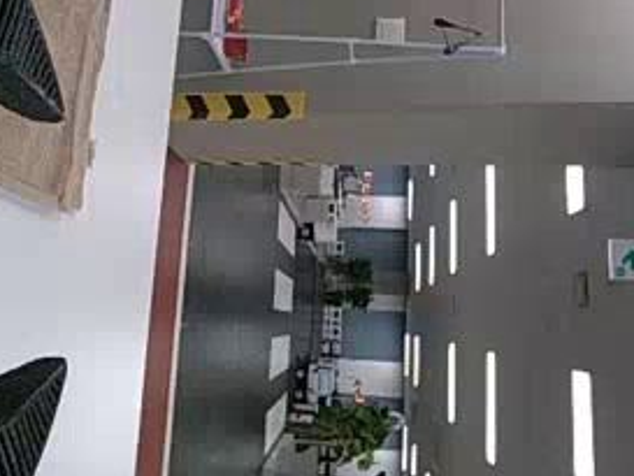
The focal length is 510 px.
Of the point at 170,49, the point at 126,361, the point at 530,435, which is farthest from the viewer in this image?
the point at 530,435

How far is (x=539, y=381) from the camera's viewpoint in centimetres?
473.8

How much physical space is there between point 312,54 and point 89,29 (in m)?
1.954

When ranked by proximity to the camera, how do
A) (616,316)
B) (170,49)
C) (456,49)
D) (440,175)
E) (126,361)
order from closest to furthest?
(126,361)
(170,49)
(456,49)
(616,316)
(440,175)

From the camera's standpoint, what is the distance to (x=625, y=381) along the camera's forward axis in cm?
329.1

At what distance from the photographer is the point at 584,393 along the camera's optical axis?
3.806m

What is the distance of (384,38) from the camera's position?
7.358 feet

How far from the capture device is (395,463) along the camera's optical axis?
41.538 ft

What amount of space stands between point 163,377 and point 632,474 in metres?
2.818

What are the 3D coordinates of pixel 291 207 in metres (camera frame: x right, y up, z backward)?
(-0.420, 0.474, -7.925)

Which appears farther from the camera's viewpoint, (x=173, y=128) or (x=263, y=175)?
(x=263, y=175)

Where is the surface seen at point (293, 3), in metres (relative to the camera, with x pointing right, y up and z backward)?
(-0.111, 1.079, -2.310)

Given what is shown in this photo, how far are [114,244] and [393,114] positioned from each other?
1.922m

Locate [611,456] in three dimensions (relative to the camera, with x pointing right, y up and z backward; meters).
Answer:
(1.860, -1.390, -3.413)

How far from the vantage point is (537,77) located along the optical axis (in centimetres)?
215.6

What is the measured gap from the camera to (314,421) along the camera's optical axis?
28.715 ft

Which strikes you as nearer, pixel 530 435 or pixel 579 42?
pixel 579 42

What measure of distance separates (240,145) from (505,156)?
1384 mm

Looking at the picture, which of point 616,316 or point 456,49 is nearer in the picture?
point 456,49

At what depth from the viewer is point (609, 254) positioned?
2938 mm

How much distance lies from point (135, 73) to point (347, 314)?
48.060ft

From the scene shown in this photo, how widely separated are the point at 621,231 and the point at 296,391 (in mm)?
6952

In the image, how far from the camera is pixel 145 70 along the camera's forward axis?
0.559 metres
